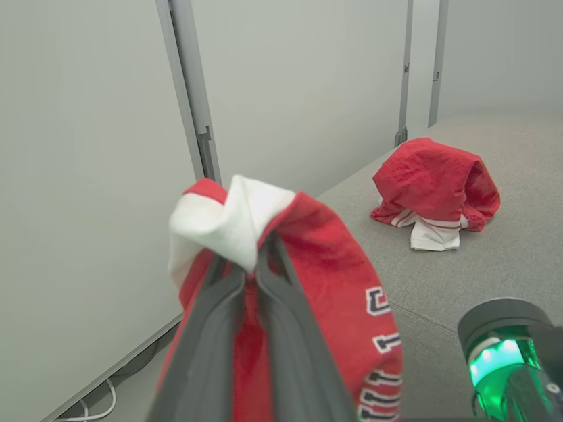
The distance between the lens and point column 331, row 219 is 107 mm.
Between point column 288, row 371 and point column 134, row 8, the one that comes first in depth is point column 288, row 371.
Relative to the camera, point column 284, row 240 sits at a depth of 101 mm.
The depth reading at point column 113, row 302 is 670 mm.
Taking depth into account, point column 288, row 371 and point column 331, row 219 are 56 mm apart.
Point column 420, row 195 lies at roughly 491 mm from the camera.
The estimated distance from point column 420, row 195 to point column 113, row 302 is 619 mm.
